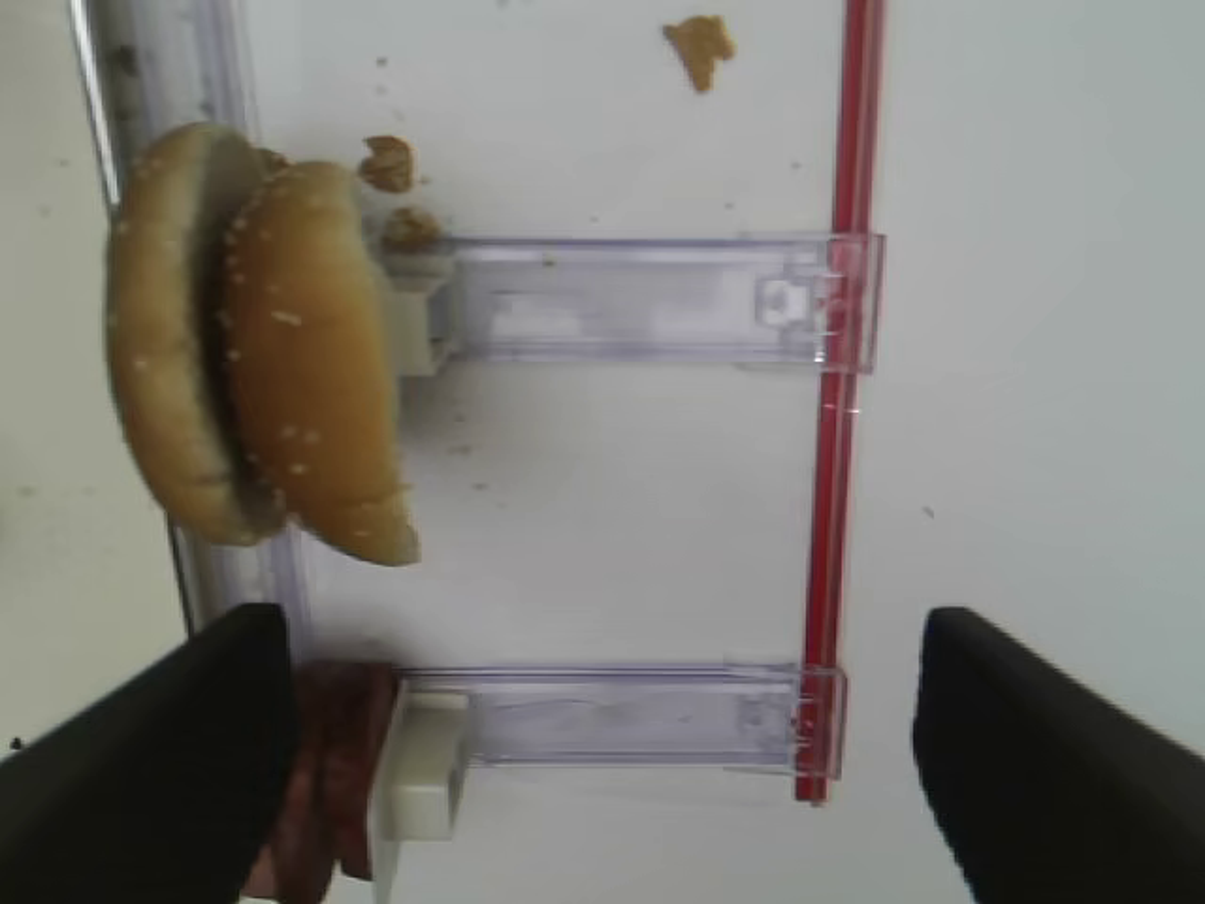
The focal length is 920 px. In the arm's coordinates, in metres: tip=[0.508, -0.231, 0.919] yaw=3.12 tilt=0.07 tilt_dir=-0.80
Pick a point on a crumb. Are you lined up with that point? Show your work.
Crumb: at (701, 38)
Where the gripper would land: (628, 369)
Error right in the picture ≈ 0.016 m
Error up in the picture ≈ 0.086 m
Picture right, in the arm's axes = (cos(yaw), sin(yaw)) = (cos(3.12), sin(3.12)) = (-1.000, 0.022)
Picture up, in the arm's axes = (-sin(yaw), cos(yaw)) = (-0.022, -1.000)
Move = error right · picture right + error up · picture up = 0.016 · (-1.000, 0.022) + 0.086 · (-0.022, -1.000) = (-0.018, -0.086) m
Target = tip + move = (0.508, -0.231) + (-0.018, -0.086) = (0.490, -0.317) m
Distance to move = √((-0.018)² + (-0.086)²) = 0.088 m
Lined up (within 0.02 m)? 0.088 ≥ 0.02, so no
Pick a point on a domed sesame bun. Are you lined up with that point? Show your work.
Domed sesame bun: at (311, 375)
Where the gripper would land: (628, 369)
Error right in the picture ≈ -0.056 m
Error up in the picture ≈ 0.024 m
Picture right, in the arm's axes = (cos(yaw), sin(yaw)) = (cos(3.12), sin(3.12)) = (-1.000, 0.022)
Picture up, in the arm's axes = (-sin(yaw), cos(yaw)) = (-0.022, -1.000)
Move = error right · picture right + error up · picture up = -0.056 · (-1.000, 0.022) + 0.024 · (-0.022, -1.000) = (0.055, -0.025) m
Target = tip + move = (0.508, -0.231) + (0.055, -0.025) = (0.563, -0.256) m
Distance to move = √(0.055² + (-0.025)²) = 0.060 m
Lined up (within 0.02 m)? 0.060 ≥ 0.02, so no
